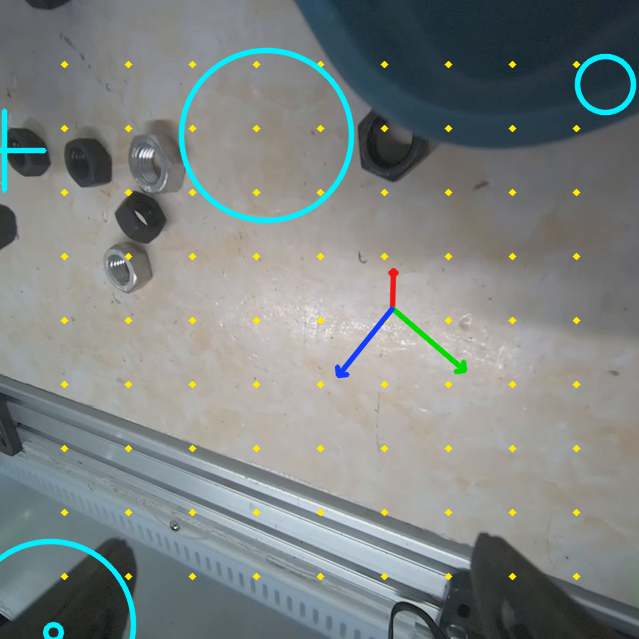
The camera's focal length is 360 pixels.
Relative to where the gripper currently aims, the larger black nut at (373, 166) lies 1 inch right and 3 inches up.
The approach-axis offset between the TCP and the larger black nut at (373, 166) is 3 inches.
